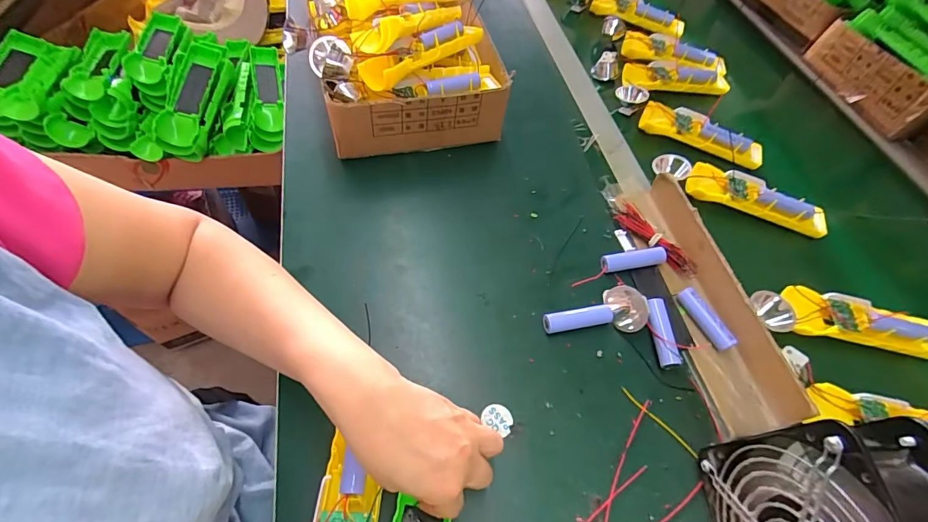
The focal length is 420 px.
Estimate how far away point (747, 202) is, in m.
0.501
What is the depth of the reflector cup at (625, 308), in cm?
40.8
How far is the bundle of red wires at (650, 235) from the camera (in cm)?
46.3
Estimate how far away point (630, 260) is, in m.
0.440
